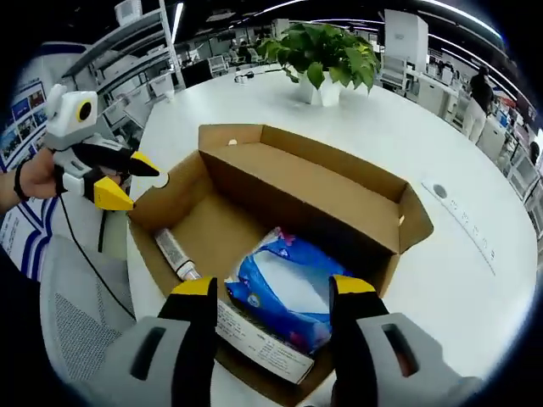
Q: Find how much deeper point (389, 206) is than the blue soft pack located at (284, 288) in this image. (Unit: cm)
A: 6.5 centimetres
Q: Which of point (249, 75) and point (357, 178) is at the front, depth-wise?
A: Point (357, 178)
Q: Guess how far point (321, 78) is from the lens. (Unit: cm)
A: 36.1 centimetres
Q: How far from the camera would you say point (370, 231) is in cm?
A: 14.4 centimetres
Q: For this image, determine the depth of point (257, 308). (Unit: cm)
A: 14.1 centimetres
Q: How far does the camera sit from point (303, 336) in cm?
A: 12.0 centimetres
